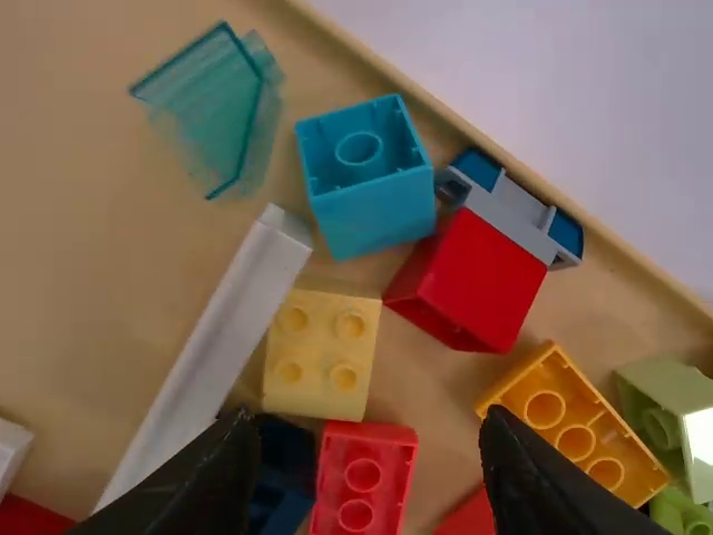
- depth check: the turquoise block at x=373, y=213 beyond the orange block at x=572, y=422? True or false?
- false
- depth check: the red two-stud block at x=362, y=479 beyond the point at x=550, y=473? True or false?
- true
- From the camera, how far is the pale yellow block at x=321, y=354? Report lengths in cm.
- 13.1 cm
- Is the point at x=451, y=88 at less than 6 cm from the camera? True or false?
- false
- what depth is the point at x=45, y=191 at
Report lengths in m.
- 0.137 m
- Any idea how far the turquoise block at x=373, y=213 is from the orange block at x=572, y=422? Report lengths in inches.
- 3.6 in
